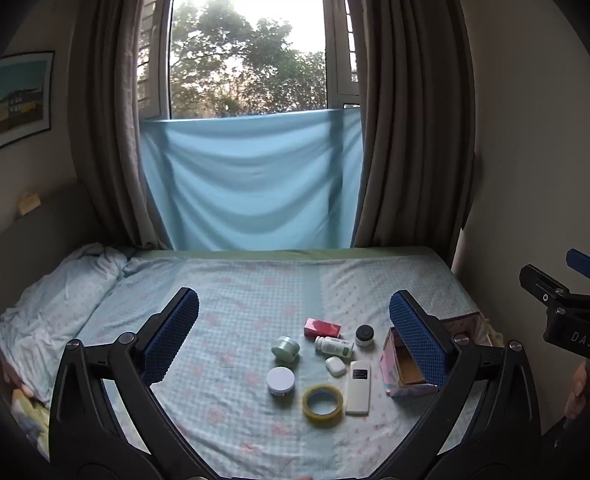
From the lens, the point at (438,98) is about 74.0 cm away.
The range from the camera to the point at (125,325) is 59.4 cm.
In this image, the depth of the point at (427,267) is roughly 85.4 cm.
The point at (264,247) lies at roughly 128.4 cm from the camera.
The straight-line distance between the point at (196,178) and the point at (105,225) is 63.4 cm.
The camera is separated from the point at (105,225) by 97.2 cm.
